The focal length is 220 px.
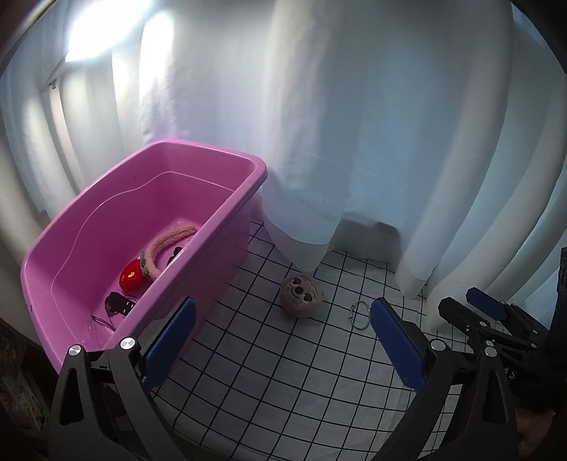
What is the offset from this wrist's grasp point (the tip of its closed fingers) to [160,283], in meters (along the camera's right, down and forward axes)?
(-0.099, 0.002, 0.022)

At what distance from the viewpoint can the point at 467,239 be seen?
268 mm

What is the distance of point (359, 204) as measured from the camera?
1.211ft

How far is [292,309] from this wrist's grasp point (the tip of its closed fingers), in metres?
0.200

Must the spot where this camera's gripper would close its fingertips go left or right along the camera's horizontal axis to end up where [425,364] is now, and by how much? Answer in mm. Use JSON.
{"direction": "right", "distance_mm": 54}

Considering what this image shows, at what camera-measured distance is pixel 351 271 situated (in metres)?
0.407

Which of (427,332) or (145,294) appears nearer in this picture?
(145,294)

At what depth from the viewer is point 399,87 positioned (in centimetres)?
21.9

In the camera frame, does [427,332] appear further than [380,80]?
Yes

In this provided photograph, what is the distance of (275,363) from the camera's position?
284mm

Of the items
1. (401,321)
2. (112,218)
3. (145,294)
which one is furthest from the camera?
(112,218)

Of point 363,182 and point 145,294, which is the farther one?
point 363,182

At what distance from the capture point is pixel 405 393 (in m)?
0.245

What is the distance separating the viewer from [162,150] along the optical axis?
33.8cm

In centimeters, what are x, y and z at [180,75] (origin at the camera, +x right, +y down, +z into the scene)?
(-16.2, -25.6, 24.3)

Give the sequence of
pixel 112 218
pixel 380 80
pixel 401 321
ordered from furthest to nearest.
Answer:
pixel 112 218
pixel 380 80
pixel 401 321

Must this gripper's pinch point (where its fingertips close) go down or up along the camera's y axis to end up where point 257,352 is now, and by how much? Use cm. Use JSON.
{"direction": "down", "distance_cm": 13.6}

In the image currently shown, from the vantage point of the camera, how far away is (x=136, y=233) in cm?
35.8

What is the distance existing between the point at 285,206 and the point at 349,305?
0.665 feet

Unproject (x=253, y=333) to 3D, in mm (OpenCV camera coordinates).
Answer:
(-46, 148, 312)

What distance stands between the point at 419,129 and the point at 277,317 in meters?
0.367

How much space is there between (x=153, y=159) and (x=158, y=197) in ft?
0.272

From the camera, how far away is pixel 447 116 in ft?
0.655

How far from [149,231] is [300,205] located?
0.313 meters

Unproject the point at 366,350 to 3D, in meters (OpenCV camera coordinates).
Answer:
(0.135, 0.183, 0.301)

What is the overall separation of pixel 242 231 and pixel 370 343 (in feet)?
0.909

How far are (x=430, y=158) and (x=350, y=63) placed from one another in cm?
18.4
